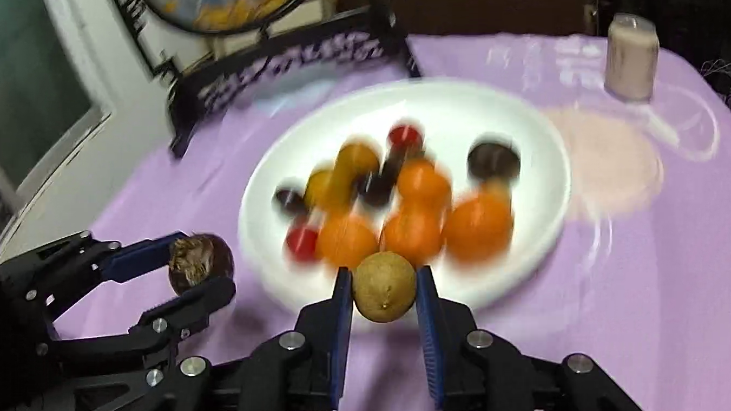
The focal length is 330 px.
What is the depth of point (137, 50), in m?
0.369
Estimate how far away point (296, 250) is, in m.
0.216
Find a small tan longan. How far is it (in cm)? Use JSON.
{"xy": [383, 286], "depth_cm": 11.4}
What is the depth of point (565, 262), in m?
0.192
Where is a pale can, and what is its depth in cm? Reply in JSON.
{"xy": [631, 64], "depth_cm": 27.0}
